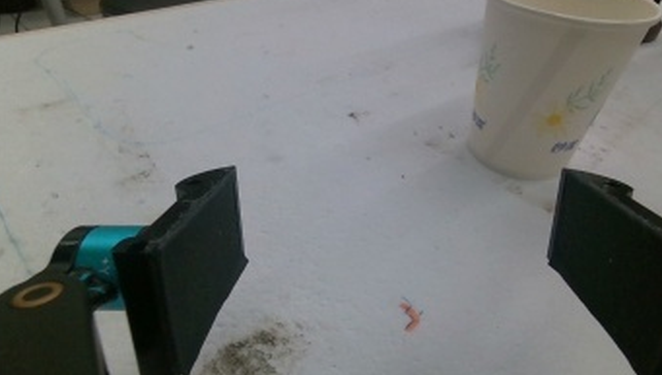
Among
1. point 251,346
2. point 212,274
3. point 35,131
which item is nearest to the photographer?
point 212,274

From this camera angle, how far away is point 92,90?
0.272 metres

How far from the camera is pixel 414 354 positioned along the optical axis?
0.438 feet

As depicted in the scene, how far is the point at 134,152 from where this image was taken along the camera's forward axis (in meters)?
0.220

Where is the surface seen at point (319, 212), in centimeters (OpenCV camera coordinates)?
(-0.5, 1.1, 18.6)

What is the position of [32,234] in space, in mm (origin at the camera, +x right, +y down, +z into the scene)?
(-117, 18, 173)

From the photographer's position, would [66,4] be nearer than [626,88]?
No

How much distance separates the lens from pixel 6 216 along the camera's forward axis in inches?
7.13

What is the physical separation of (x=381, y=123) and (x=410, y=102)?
0.035 metres

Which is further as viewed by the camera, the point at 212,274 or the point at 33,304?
the point at 212,274

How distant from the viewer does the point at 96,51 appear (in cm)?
31.9

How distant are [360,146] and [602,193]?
0.152 m

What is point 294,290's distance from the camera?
0.153m

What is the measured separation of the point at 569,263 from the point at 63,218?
0.614ft

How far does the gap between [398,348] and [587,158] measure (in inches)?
6.53

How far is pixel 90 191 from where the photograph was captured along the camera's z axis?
195 millimetres

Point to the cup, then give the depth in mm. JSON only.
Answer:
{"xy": [556, 80], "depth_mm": 174}

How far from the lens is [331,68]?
307mm

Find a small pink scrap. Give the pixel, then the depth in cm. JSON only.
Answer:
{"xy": [412, 315], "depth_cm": 14.5}
